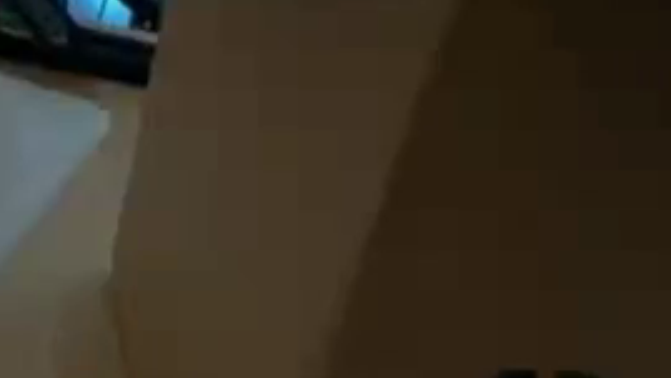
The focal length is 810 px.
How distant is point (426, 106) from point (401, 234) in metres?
0.028

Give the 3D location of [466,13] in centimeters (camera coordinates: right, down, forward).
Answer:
(2.5, -3.3, 15.5)

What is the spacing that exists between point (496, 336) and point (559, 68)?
0.067 metres

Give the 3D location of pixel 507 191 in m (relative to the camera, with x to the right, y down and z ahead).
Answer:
(0.037, 0.001, 0.174)

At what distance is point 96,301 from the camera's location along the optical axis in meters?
0.431

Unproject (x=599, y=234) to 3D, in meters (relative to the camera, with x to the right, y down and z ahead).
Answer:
(0.062, 0.010, 0.185)

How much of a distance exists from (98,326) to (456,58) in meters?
0.303

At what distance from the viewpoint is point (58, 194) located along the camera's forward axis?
0.535 m

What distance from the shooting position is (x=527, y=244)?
0.181m

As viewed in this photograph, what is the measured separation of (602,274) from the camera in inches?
7.50

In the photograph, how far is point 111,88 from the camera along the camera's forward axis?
71.9cm

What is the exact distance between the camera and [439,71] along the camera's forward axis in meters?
0.158

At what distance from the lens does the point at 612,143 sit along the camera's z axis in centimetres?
17.5

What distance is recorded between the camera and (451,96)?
16.2 centimetres

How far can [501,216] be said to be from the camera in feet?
0.578

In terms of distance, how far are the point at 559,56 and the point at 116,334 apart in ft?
0.987
